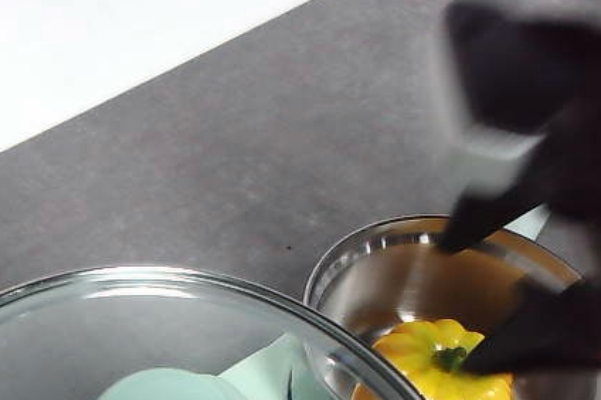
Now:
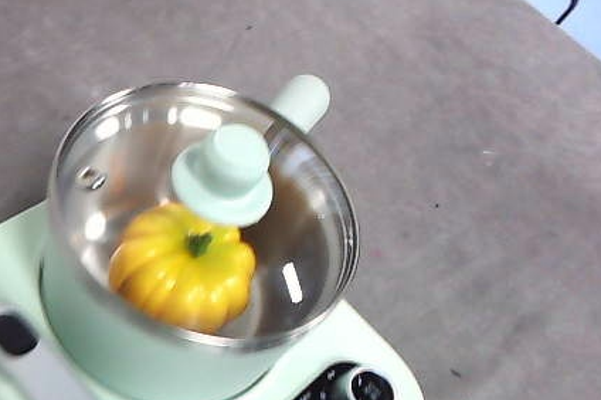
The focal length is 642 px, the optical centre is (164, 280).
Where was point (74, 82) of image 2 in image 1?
[293, 216]
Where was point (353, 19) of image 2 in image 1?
hidden
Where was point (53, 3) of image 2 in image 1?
[265, 150]
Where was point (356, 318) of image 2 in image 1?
out of view
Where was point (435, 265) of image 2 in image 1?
out of view
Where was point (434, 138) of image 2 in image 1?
out of view
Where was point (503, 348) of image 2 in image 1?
out of view
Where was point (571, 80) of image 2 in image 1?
out of view
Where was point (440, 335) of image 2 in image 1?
out of view
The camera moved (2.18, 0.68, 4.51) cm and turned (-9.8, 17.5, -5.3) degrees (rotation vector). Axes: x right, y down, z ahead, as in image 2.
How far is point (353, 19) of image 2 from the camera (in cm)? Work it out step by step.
In image 1: hidden, so can't triangulate
Estimated depth ~ 66.5 cm
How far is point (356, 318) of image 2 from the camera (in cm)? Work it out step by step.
In image 1: out of view, so can't triangulate
Estimated depth ~ 41.5 cm
